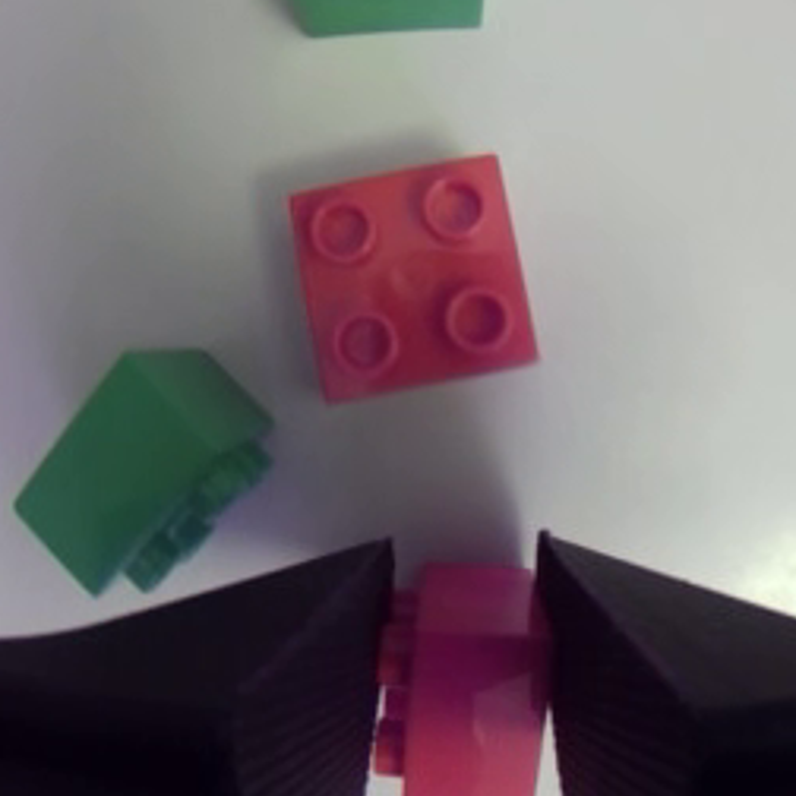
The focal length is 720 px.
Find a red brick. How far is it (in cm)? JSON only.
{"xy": [412, 276], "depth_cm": 10.1}
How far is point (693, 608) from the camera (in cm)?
6.8
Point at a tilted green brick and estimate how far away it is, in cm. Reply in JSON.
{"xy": [143, 469], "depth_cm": 9.0}
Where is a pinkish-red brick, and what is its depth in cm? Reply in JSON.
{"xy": [462, 705], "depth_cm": 8.8}
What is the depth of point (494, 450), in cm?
12.1
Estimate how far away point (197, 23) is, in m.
0.118
